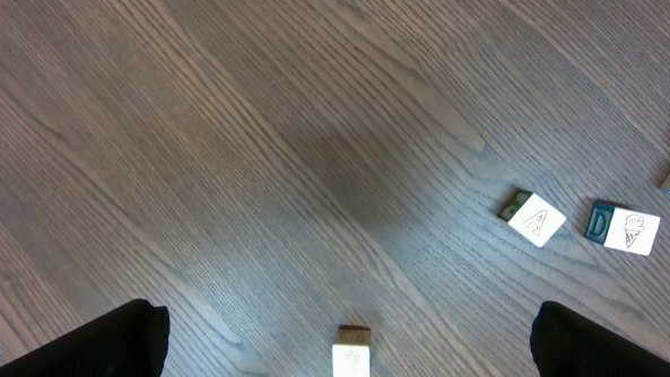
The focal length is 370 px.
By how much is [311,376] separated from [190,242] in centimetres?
16.9

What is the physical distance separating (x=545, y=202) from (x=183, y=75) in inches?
12.57

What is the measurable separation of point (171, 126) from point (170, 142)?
0.015m

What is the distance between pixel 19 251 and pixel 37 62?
0.631 ft

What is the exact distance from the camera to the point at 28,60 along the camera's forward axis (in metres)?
0.357

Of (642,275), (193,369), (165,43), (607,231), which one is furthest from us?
(193,369)

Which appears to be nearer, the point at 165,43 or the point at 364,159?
the point at 364,159

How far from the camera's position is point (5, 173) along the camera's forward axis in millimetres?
371

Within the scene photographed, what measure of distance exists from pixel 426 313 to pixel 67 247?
0.357 m

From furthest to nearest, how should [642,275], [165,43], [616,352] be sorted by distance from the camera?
[165,43] > [642,275] > [616,352]

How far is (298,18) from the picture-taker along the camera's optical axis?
12.33 inches

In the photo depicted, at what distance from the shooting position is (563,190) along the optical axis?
0.953 feet

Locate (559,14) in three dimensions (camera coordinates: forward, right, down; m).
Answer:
(0.281, 0.174, -0.135)

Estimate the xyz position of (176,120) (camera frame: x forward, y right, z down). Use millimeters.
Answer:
(338, -145, -63)

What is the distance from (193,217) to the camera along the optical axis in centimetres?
34.2

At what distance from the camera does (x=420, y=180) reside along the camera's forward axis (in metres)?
0.307

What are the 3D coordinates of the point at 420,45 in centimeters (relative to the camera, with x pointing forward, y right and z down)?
(29.9, 7.0, -11.6)

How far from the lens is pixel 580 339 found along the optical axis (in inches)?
2.93

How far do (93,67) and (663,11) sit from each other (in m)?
0.479

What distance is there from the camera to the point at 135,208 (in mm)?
351

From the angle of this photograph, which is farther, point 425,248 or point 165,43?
point 165,43

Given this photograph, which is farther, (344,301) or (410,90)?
(344,301)

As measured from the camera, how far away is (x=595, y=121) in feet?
0.928
